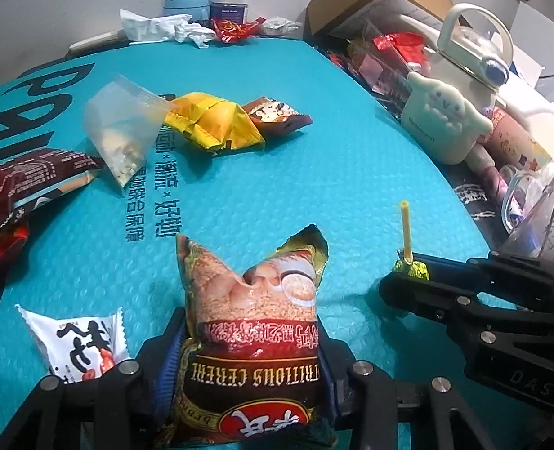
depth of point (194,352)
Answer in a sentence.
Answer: I'd say 0.073 metres.
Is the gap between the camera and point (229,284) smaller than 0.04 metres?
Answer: no
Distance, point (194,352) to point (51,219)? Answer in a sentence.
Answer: It's about 0.149 metres.
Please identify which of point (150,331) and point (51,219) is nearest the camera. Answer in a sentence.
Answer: That's point (150,331).
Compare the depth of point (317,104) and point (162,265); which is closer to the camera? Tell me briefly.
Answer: Point (162,265), it seems.
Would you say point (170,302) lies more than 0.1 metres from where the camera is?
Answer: yes
